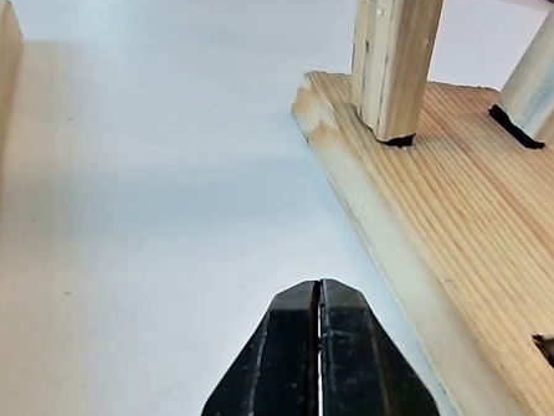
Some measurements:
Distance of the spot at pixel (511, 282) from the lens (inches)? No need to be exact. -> about 5in
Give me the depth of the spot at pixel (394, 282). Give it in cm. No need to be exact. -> about 14cm
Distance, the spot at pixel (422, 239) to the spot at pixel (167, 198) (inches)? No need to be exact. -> about 4in
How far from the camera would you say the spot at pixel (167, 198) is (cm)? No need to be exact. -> about 15cm
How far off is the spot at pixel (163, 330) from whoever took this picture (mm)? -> about 112mm
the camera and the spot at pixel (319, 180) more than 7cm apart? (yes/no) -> yes
